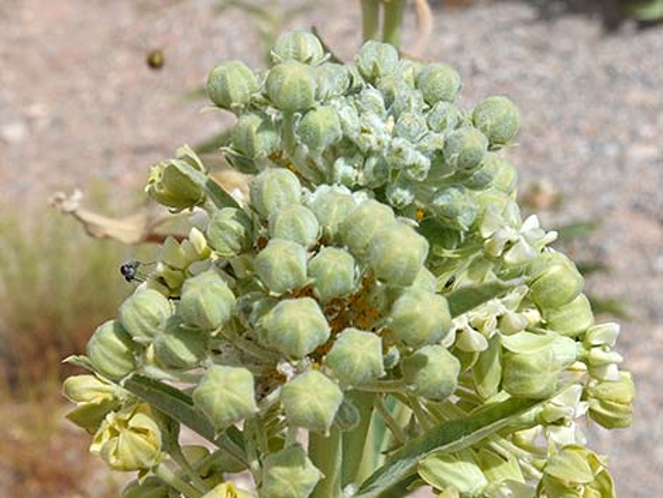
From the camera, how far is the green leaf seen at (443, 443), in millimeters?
The green leaf seen at (443, 443) lies at roughly 282mm from the camera.
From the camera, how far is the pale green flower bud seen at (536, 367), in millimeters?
The pale green flower bud seen at (536, 367) lies at roughly 278mm from the camera.
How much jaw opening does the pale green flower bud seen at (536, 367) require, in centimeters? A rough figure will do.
The true width of the pale green flower bud seen at (536, 367) is 1cm.
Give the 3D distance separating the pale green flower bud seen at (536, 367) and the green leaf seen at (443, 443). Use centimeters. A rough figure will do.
The vector from the pale green flower bud seen at (536, 367) to the green leaf seen at (443, 443) has a length of 2cm.
